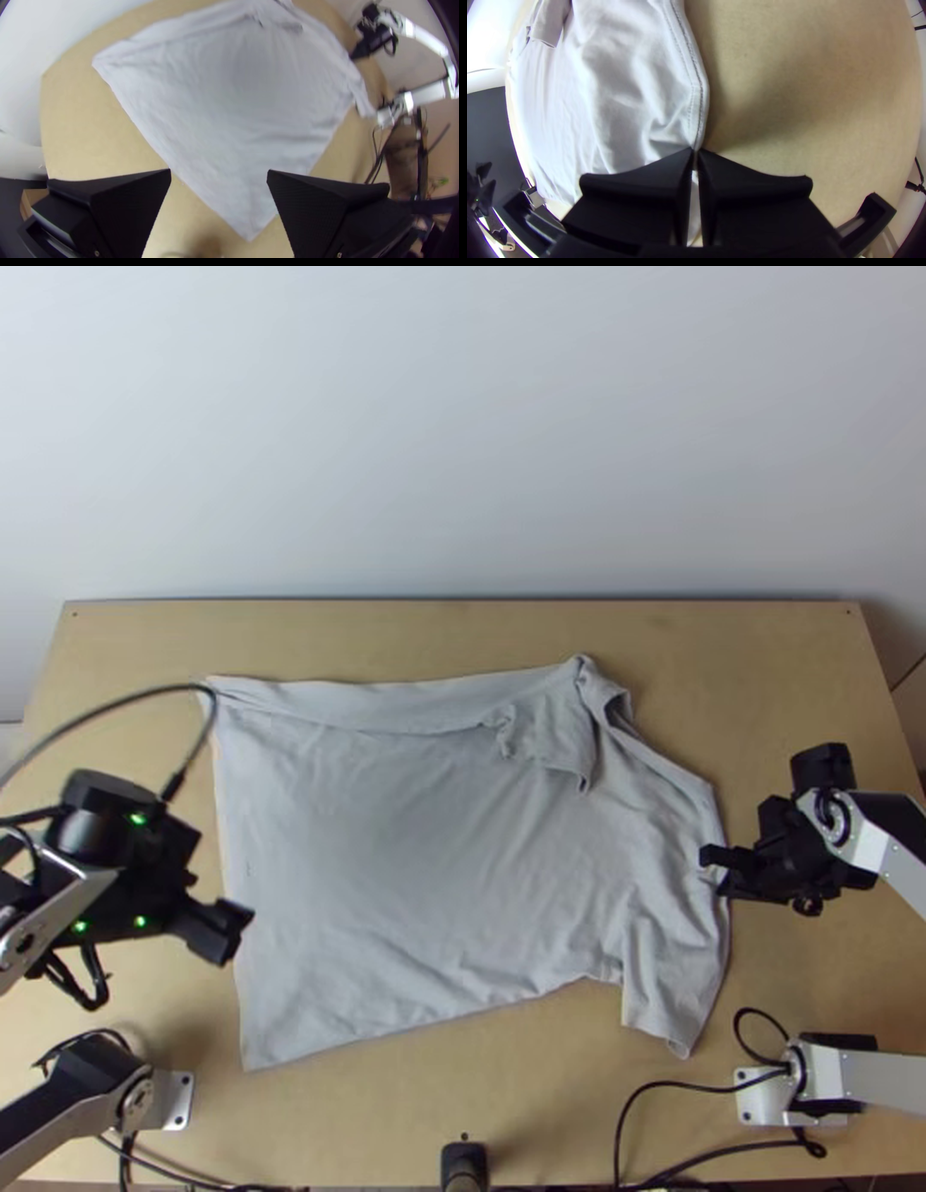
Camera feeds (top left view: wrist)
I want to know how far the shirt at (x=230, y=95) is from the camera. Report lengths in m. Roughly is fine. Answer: about 0.31 m
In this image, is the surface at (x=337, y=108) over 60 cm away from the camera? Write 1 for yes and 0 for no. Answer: 0
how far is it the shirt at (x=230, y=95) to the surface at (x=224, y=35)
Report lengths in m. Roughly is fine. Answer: about 0.16 m
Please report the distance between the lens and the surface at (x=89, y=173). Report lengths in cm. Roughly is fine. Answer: about 24 cm
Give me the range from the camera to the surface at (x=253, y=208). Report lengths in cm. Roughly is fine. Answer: about 26 cm
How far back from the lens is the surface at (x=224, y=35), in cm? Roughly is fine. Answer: about 34 cm
